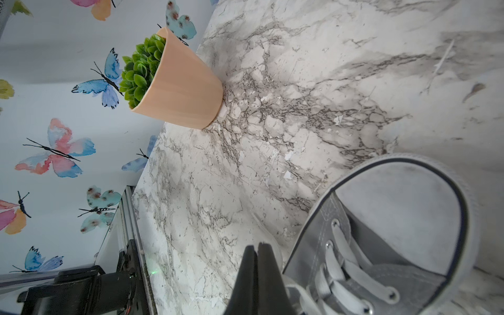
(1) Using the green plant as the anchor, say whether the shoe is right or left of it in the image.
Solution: Right
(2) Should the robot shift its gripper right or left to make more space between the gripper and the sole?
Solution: Left
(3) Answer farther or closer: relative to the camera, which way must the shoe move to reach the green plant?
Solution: Farther
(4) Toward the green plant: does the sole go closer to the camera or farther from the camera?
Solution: Farther
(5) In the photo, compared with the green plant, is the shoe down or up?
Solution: Down
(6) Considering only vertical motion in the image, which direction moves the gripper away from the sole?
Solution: Down
